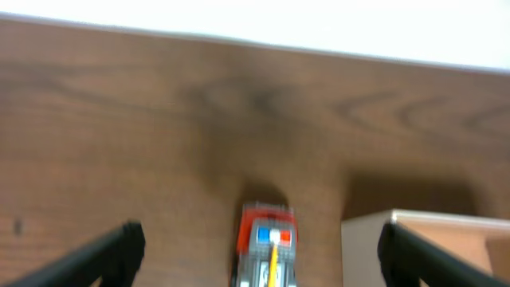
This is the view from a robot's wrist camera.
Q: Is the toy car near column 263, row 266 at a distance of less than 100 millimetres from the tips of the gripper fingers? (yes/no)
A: no
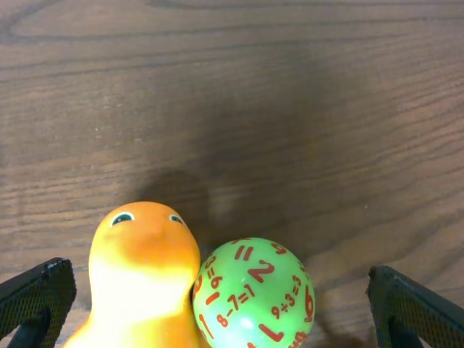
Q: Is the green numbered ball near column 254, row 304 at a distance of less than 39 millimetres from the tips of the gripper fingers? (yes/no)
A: no
